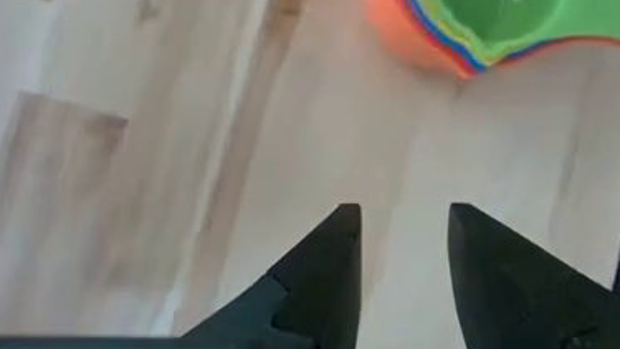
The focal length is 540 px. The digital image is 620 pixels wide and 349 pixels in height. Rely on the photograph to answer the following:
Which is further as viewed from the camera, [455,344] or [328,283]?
[455,344]

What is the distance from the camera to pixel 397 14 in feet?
0.69

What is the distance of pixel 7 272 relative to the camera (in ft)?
0.79

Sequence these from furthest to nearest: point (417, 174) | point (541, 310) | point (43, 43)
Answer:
point (417, 174), point (43, 43), point (541, 310)

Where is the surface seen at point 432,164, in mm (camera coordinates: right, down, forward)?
(63, -5, 270)

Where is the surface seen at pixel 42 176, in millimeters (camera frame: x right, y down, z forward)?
(-114, 0, 242)

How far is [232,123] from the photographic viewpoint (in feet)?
0.83

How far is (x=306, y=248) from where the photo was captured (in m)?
0.08

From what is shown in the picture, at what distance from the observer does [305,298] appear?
0.225 ft

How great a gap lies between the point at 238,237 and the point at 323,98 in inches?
3.02

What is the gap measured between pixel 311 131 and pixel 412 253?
0.08 metres

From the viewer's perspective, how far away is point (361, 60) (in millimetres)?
261

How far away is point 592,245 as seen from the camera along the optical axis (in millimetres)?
288

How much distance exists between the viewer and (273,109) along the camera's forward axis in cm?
25.5

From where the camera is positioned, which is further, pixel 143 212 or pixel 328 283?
pixel 143 212

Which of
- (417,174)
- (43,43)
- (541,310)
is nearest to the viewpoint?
(541,310)

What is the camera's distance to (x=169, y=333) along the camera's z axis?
0.835ft

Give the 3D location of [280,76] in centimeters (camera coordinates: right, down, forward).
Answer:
(-1.4, -4.6, 25.5)

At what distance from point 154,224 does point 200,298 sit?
0.04 metres

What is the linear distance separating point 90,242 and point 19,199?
3.4 centimetres

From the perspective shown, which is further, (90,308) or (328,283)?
(90,308)

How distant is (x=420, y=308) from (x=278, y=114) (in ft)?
0.40

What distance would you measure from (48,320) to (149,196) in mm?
67
